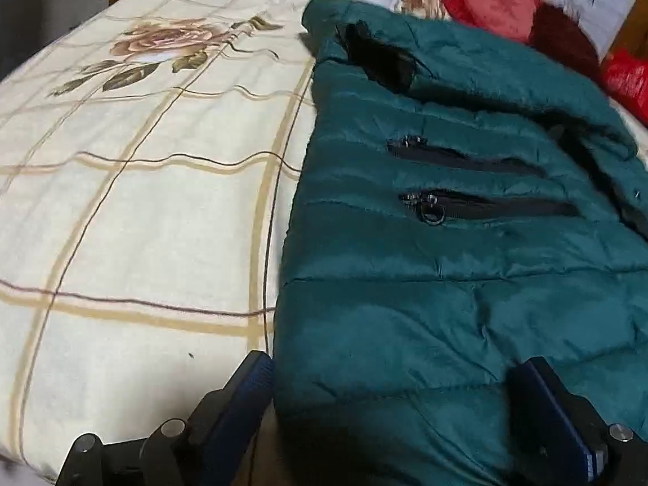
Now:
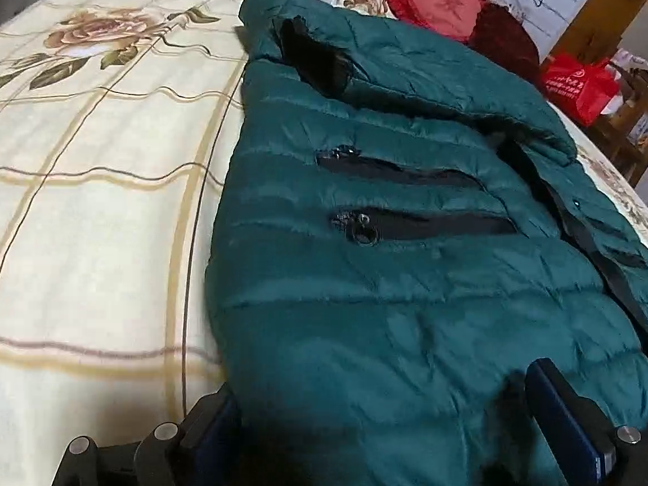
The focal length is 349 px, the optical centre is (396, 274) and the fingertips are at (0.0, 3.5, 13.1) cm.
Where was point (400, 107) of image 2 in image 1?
[463, 101]
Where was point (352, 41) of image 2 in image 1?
[414, 42]
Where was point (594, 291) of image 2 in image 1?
out of view
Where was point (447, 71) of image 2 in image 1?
[506, 68]
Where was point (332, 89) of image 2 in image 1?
[398, 86]
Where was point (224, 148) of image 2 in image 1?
[298, 139]
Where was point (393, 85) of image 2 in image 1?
[455, 81]
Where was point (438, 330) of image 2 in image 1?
[494, 305]
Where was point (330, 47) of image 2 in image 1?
[394, 48]
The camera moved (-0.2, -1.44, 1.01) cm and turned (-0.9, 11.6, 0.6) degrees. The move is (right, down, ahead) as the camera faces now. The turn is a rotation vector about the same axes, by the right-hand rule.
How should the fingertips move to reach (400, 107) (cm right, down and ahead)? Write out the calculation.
Same point in image 1: (463, 101)
Lens distortion: too large to triangulate
Depth by eye ≈ 22.3 cm
Right of the camera ≈ 0.3 cm
Down from the camera ≈ -11.6 cm
Offset = (right, down, depth) − fingertips = (0.3, -11.6, 22.3) − (0.0, 3.5, 13.1) = (0.3, -15.1, 9.2) cm
Is that point where the fingertips would close? no
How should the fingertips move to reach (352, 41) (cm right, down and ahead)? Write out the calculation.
Same point in image 1: (414, 42)
Lens distortion: too large to triangulate
Depth by eye ≈ 22.3 cm
Right of the camera ≈ -3.4 cm
Down from the camera ≈ -17.9 cm
Offset = (right, down, depth) − fingertips = (-3.4, -17.9, 22.3) − (0.0, 3.5, 13.1) = (-3.4, -21.4, 9.2) cm
Is that point where the fingertips would close? no
